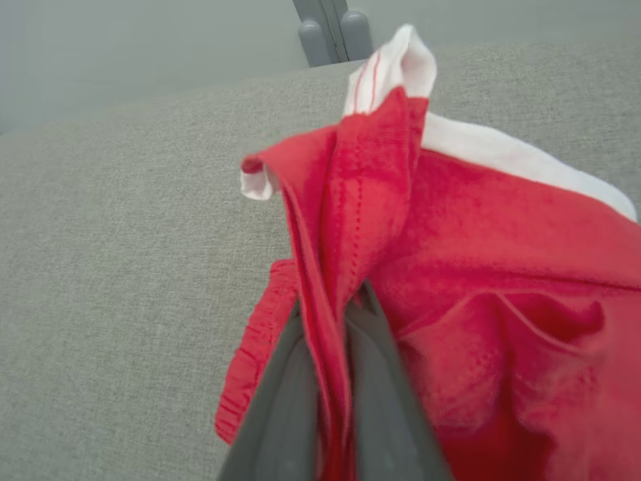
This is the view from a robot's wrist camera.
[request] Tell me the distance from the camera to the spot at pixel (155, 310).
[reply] 19.6 centimetres.
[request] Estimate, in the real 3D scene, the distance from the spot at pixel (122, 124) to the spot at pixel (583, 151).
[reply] 35.0 centimetres.
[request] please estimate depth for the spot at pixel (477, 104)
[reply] 20.0 centimetres.
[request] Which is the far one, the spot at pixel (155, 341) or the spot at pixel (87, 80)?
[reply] The spot at pixel (87, 80).
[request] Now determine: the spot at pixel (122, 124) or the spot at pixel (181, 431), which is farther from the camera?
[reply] The spot at pixel (122, 124).
